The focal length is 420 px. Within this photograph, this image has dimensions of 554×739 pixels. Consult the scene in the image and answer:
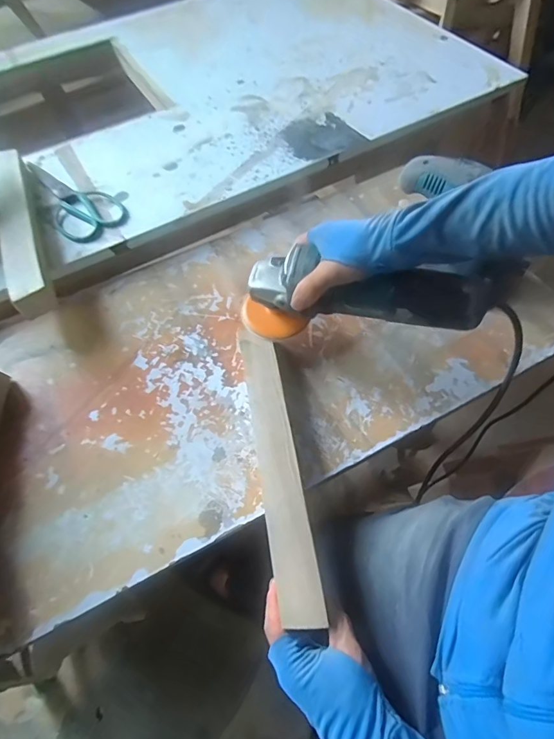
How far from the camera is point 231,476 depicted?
505 millimetres

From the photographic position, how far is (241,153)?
76.8 cm

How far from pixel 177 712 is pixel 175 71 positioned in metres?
1.45

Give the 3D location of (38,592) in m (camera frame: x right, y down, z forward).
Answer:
(-0.255, 0.239, 0.453)

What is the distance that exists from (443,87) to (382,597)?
93.2 centimetres

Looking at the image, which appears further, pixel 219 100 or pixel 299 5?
pixel 299 5

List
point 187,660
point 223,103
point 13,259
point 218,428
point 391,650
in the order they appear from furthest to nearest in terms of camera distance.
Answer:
point 187,660, point 223,103, point 13,259, point 218,428, point 391,650

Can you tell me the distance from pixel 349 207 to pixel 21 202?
52.3cm

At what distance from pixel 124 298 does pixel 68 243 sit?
12.1cm

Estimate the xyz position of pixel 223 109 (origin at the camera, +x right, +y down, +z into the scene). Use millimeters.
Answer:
(-103, -509, 841)

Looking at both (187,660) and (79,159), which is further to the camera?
(187,660)

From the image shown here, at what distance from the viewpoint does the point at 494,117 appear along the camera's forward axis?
1.49 m

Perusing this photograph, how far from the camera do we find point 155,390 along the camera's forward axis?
0.57 m

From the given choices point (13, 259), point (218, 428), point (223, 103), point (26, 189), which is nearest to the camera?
point (218, 428)

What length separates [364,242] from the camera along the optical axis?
0.42 meters

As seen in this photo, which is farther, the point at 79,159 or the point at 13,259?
the point at 79,159

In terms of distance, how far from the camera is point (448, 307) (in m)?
0.45

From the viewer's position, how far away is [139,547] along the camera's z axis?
0.47 meters

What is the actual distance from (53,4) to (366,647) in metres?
2.66

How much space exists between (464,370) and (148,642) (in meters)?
0.96

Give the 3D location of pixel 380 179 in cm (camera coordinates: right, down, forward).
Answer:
(18.5, -33.8, 75.9)

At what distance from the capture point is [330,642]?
1.285 feet

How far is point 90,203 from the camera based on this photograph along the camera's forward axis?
0.71 m
